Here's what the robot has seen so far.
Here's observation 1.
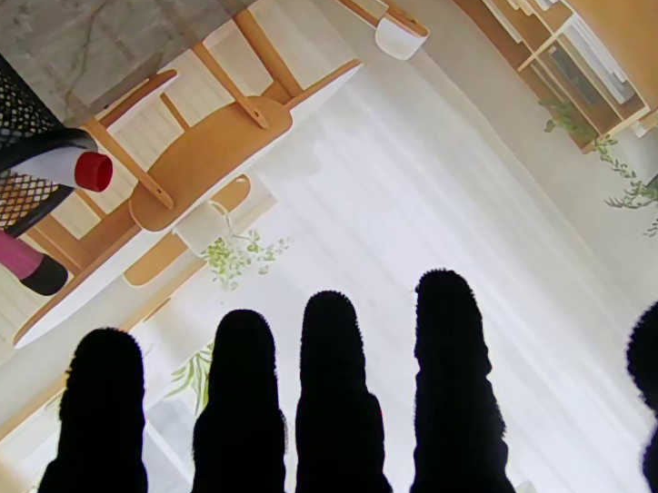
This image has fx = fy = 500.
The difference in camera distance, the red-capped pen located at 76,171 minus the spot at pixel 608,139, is -35 cm.
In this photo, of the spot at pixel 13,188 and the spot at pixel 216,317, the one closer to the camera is the spot at pixel 13,188.
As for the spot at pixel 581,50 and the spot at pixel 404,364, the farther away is the spot at pixel 581,50.
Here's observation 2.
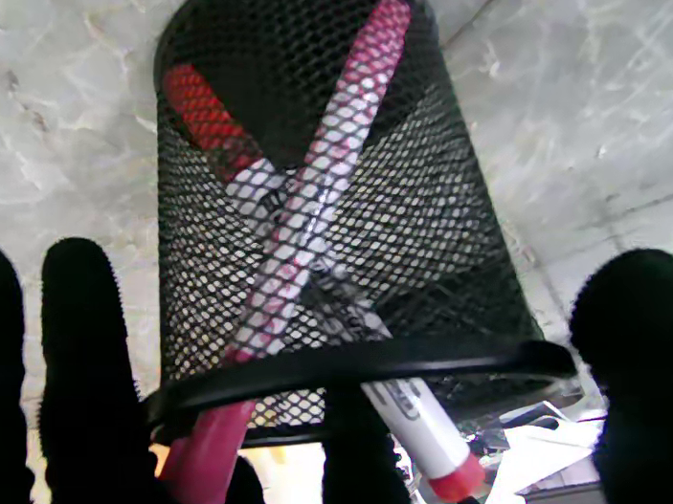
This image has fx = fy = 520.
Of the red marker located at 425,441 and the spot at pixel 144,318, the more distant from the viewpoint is the spot at pixel 144,318.
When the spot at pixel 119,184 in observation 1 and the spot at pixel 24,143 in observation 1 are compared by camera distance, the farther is the spot at pixel 119,184 in observation 1.
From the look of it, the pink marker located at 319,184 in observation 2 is 10 cm from the camera.
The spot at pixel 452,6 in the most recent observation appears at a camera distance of 15 cm.
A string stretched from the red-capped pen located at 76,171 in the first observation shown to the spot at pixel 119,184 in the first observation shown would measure 31 cm.
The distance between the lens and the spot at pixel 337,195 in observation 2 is 10 cm.
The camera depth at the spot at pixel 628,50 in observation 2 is 19 cm.
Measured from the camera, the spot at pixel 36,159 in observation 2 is 16 cm away.
